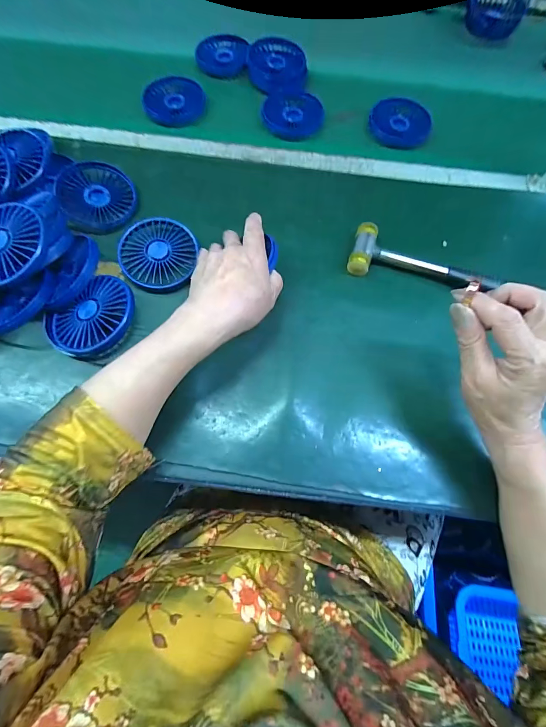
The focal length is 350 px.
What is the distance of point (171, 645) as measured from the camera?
19.2 centimetres

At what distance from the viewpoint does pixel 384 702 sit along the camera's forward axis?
0.196 meters

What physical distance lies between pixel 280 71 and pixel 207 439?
20.59 inches

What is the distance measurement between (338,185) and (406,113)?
0.511 feet

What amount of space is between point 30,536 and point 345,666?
213mm

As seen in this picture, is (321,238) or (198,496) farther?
(198,496)

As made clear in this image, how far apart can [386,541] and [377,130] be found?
0.570 metres

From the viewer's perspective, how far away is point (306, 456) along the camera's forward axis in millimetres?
338

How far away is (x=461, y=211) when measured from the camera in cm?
44.0

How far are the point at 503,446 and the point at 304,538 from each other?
0.203 meters

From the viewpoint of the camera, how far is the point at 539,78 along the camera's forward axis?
0.565 m

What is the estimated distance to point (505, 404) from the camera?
0.264m

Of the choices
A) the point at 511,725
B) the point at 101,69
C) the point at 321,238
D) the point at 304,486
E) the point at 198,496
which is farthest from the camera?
the point at 101,69

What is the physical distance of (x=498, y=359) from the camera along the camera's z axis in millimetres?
265

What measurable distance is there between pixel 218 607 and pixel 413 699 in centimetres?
12.5

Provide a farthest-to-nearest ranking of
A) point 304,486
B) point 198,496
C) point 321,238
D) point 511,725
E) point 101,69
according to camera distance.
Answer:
point 101,69, point 198,496, point 321,238, point 304,486, point 511,725

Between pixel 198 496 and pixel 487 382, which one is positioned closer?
pixel 487 382

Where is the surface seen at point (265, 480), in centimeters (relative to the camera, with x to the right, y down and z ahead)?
(-0.8, 11.1, 33.2)

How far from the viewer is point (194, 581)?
0.230m

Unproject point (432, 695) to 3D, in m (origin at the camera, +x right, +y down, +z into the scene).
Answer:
(0.093, 0.194, 0.205)

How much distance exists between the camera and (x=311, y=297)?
1.282 feet

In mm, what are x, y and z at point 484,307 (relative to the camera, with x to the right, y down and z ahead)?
(155, -41, 258)

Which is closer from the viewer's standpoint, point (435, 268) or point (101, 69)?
point (435, 268)
